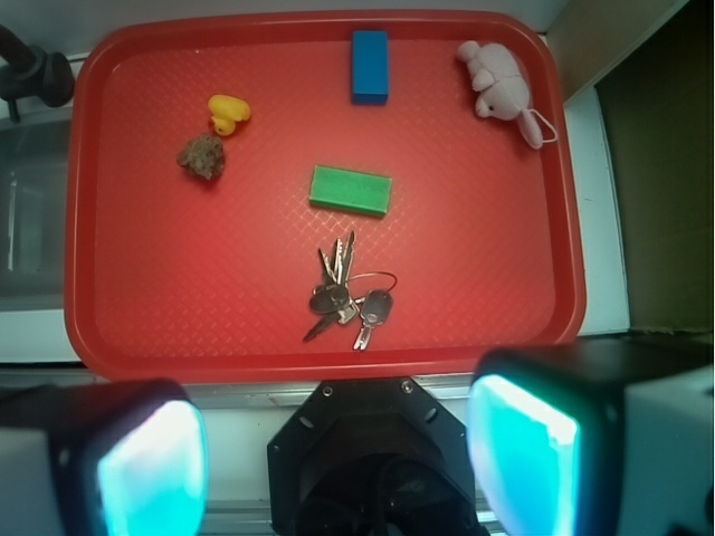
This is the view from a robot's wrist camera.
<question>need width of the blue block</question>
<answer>About 1.2 inches.</answer>
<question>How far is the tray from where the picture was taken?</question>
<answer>About 11.2 inches.</answer>
